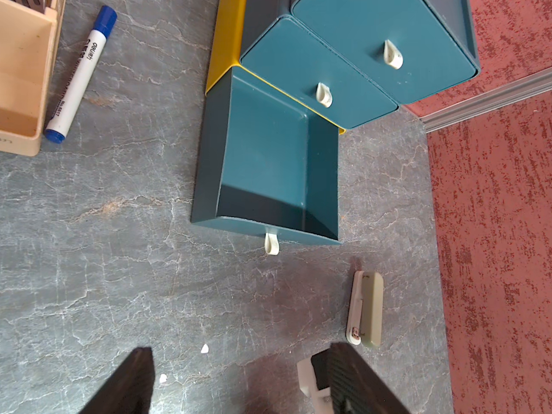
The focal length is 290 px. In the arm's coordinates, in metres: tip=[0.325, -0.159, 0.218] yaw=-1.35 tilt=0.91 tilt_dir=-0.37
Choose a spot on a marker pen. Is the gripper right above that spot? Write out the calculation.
Marker pen: at (57, 130)
Where the gripper would land: (106, 305)
Error right in the image ≈ -0.058 m
Error up in the image ≈ 0.138 m
Image right, in the arm's axes = (cos(yaw), sin(yaw)) = (cos(-1.35), sin(-1.35)) = (0.219, -0.976)
Image up, in the arm's axes = (-sin(yaw), cos(yaw)) = (0.976, 0.219)
Move = error right × image right + error up × image up = -0.058 × (0.219, -0.976) + 0.138 × (0.976, 0.219) = (0.122, 0.087) m
Goal = tip + move = (0.325, -0.159) + (0.122, 0.087) = (0.447, -0.072) m
Distance to move = √(0.122² + 0.087²) = 0.150 m
Lined up (within 0.02 m)? 0.150 ≥ 0.02, so no
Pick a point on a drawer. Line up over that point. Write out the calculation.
Drawer: at (359, 4)
Where the gripper would land: (106, 305)
Error right in the image ≈ 0.123 m
Error up in the image ≈ 0.218 m
Image right, in the arm's axes = (cos(yaw), sin(yaw)) = (cos(-1.35), sin(-1.35)) = (0.219, -0.976)
Image up, in the arm's axes = (-sin(yaw), cos(yaw)) = (0.976, 0.219)
Move = error right × image right + error up × image up = 0.123 × (0.219, -0.976) + 0.218 × (0.976, 0.219) = (0.240, -0.072) m
Goal = tip + move = (0.325, -0.159) + (0.240, -0.072) = (0.565, -0.231) m
Distance to move = √(0.240² + (-0.072)²) = 0.251 m
Lined up before moving (within 0.02 m)? 0.251 ≥ 0.02, so no
